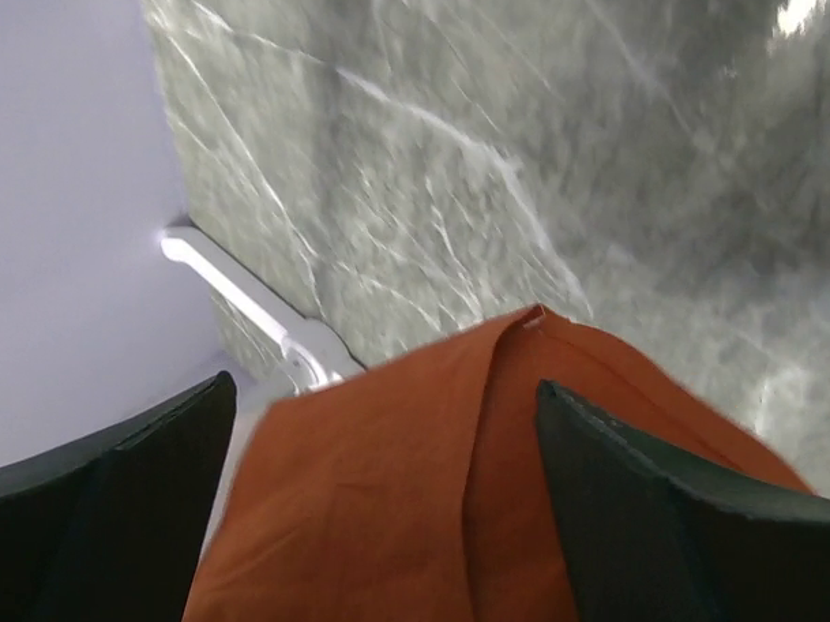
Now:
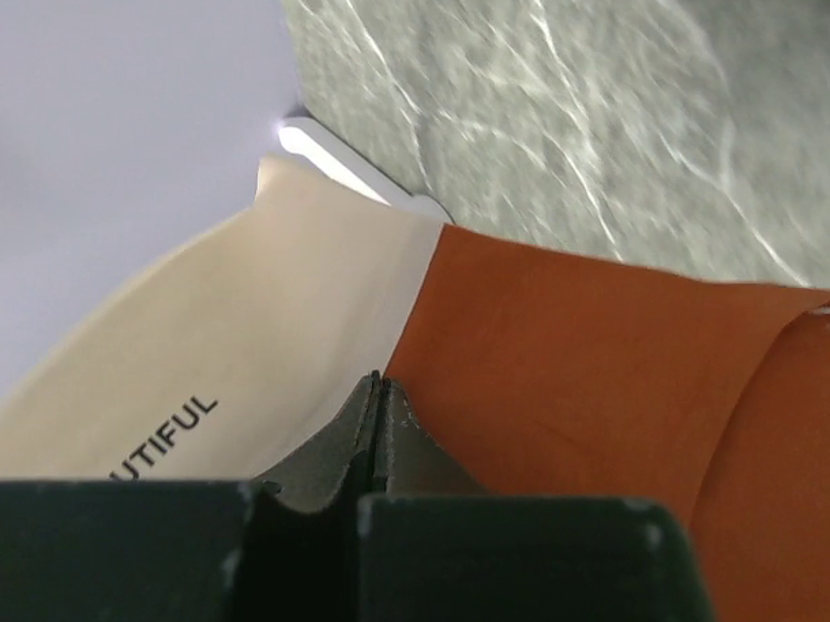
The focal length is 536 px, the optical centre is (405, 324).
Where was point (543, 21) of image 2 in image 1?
[442, 229]
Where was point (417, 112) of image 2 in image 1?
[315, 256]
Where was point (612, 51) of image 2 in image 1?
[502, 267]
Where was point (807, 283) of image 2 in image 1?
hidden
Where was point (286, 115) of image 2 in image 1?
[169, 224]
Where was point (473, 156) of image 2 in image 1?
[371, 304]
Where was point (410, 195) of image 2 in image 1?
[304, 318]
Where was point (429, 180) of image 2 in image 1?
[324, 310]
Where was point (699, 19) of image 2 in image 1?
[572, 269]
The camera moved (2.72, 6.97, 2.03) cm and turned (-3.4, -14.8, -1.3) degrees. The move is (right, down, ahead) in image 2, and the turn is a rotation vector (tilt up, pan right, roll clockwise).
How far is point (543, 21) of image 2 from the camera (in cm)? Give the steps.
Same point in image 1: (442, 229)
Lens distortion: small
Without the rotation = (442, 229) rotated by (3.4, 14.8, 1.3) degrees = (591, 192)
Shift in y = 192 - 21 = 171 px
Pixels from centre = 192 - 324 = -132 px
Depth = (focal length * move down - pixels from centre * move ahead) / shift = (536 * 6.97 - (-132) * 2.03) / 171 = (3735.92 - (-267.96)) / 171 = 4003.88 / 171 = 23.4 cm
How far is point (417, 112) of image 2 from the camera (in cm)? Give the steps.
Same point in image 1: (315, 256)
Lens distortion: small
Without the rotation = (315, 256) rotated by (3.4, 14.8, 1.3) degrees = (456, 224)
Shift in y = 224 - 112 = 112 px
Pixels from centre = 224 - 324 = -100 px
Depth = (focal length * move down - pixels from centre * move ahead) / shift = (536 * 6.97 - (-100) * 2.03) / 112 = (3735.92 - (-203)) / 112 = 3938.92 / 112 = 35.2 cm
